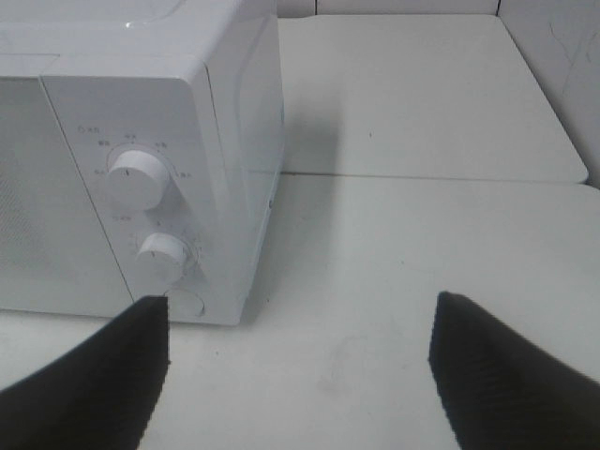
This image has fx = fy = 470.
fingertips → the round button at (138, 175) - 21.7 cm
